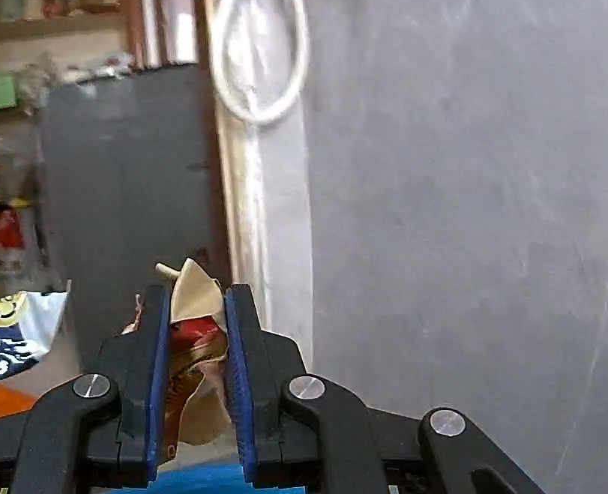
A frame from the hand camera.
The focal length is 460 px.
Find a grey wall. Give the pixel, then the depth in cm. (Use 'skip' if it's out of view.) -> <533, 129>, 44.2 centimeters
